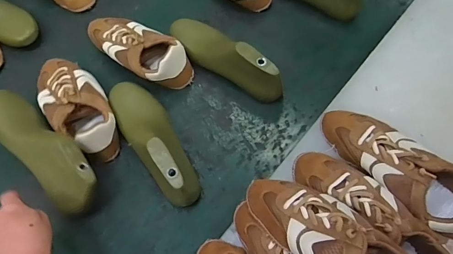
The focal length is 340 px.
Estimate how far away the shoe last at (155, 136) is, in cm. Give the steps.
Opposite edges: (123, 82), (186, 206)
Physical size across the view ≈ 22.8 cm
Apparent size = √((186 − 123)² + (206 − 82)²) = 139 px
Distance = focal length × physical size / apparent size = 340 × 22.8 / 139 = 55.8 cm
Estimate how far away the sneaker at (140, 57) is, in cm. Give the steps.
Opposite edges: (87, 29), (194, 72)
Physical size across the view ≈ 22.1 cm
Apparent size = √((194 − 87)² + (72 − 29)²) = 115 px
Distance = focal length × physical size / apparent size = 340 × 22.1 / 115 = 65.3 cm
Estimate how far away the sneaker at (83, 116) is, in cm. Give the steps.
Opposite edges: (47, 60), (110, 161)
Physical size across the view ≈ 21.2 cm
Apparent size = √((110 − 47)² + (161 − 60)²) = 119 px
Distance = focal length × physical size / apparent size = 340 × 21.2 / 119 = 60.6 cm
